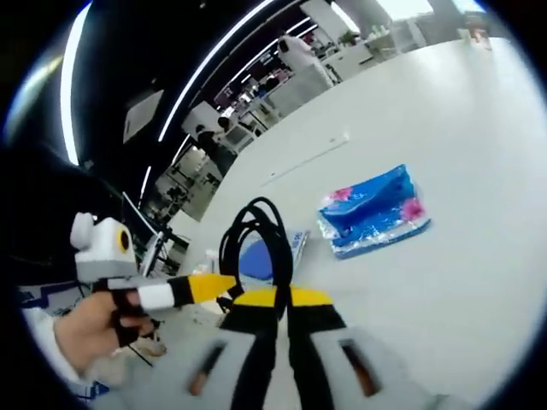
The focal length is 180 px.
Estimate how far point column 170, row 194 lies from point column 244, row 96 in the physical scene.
approx 379.6 cm

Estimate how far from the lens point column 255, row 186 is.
Estimated at 57.0 cm.

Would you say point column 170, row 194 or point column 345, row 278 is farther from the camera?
Point column 170, row 194 is deeper.

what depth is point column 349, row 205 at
Roughly 21.9 cm from the viewpoint.

